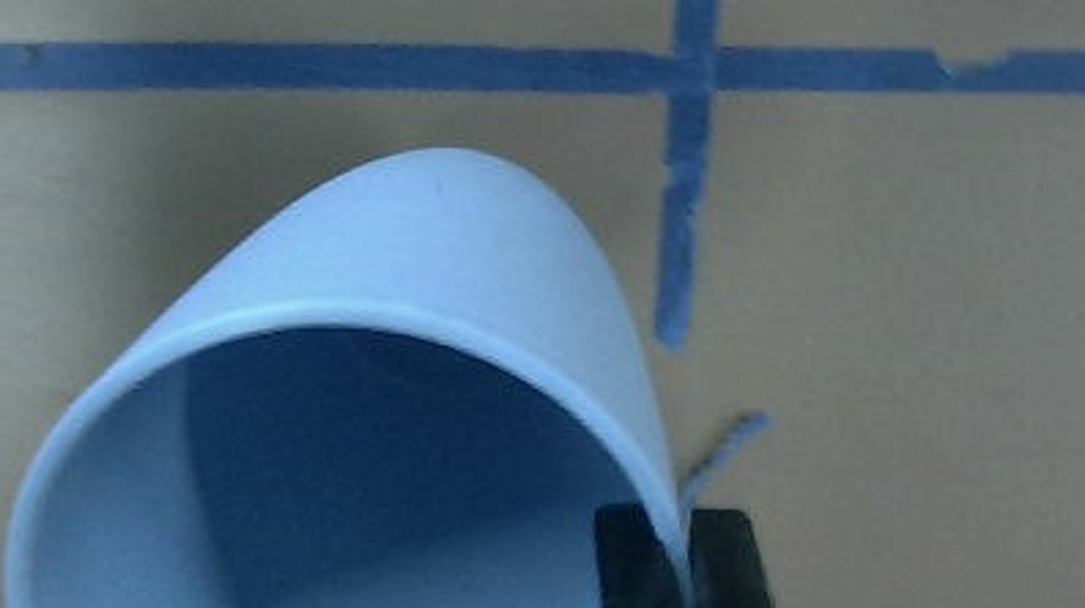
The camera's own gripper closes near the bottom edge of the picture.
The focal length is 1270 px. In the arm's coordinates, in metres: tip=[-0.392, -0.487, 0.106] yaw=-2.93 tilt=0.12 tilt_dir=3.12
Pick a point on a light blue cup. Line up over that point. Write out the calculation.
Light blue cup: pixel (330, 486)
Going straight down, the gripper lands at: (572, 329)
Error right in the image ≈ -0.048 m
Error up in the image ≈ -0.011 m
Image right, in the arm's axes = (cos(yaw), sin(yaw)) = (cos(-2.93), sin(-2.93)) = (-0.978, -0.210)
Image up, in the arm's axes = (-sin(yaw), cos(yaw)) = (0.210, -0.978)
Move = error right * image right + error up * image up = -0.048 * (-0.978, -0.210) + (-0.011) * (0.210, -0.978) = (0.045, 0.021) m
New position = tip + move = (-0.392, -0.487) + (0.045, 0.021) = (-0.347, -0.466) m
Length of the move = sqrt(0.045^2 + 0.021^2) = 0.050 m
Lined up before the move (within 0.02 m)? 0.050 >= 0.02, so no
